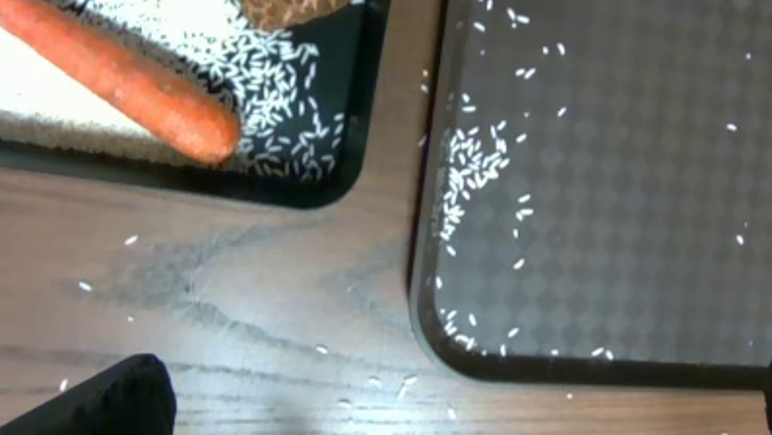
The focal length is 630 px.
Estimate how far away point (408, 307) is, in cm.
33.2
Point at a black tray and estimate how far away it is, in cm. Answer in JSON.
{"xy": [710, 171], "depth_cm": 37.0}
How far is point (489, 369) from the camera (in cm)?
34.1
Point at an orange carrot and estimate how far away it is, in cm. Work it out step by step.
Pixel: (154, 96)
Edge pixels: (79, 80), (107, 38)
Apparent span = √((107 - 79)² + (80 - 38)²) = 50 px
Physical span ≈ 2.2 cm
Depth = focal length · physical span / apparent span = 630 · 2.2 / 50 = 27.7 cm
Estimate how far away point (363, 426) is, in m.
0.33
